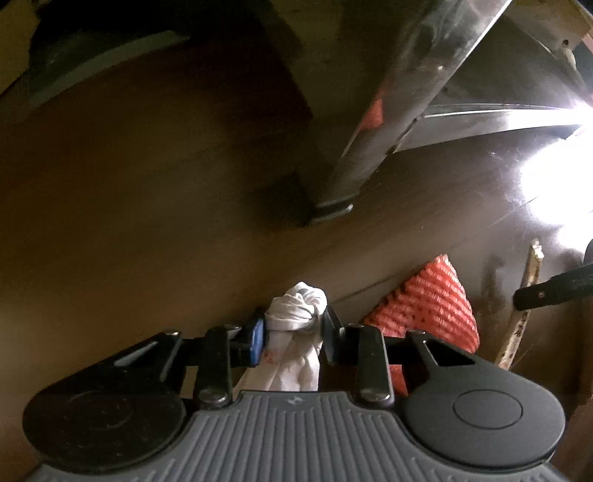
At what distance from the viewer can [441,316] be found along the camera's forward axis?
7.67 inches

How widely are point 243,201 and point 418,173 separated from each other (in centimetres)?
16.4

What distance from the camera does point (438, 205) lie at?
0.234 m

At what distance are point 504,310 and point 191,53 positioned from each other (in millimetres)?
433

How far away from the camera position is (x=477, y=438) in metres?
0.035

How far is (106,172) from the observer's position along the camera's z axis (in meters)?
0.195

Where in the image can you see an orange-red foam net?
(426,308)

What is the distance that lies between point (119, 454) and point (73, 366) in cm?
20.0

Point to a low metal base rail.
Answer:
[482,122]

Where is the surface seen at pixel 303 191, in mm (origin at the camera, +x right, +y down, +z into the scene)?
(8, -43, 215)

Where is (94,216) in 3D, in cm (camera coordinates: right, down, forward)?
(-16.5, -2.5, 18.6)

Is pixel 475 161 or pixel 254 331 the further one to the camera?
pixel 475 161

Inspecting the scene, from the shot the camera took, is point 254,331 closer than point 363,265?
Yes

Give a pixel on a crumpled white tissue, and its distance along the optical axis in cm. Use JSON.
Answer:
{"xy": [297, 308], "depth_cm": 14.0}

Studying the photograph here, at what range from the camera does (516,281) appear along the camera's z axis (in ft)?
0.760

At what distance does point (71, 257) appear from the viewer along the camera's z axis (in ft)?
0.574

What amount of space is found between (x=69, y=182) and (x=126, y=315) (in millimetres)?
136

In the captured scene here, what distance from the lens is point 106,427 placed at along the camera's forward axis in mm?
38

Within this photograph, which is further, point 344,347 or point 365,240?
point 365,240

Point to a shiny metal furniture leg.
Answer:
[367, 148]

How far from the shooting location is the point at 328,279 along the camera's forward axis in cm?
20.6
